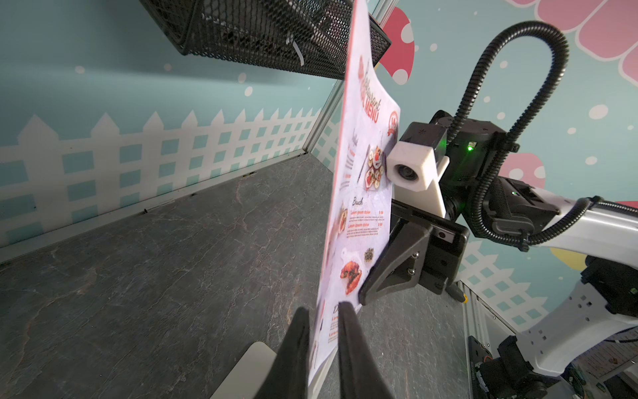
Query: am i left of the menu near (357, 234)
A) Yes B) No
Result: A
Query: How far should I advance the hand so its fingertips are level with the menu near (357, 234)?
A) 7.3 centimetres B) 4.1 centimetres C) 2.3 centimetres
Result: A
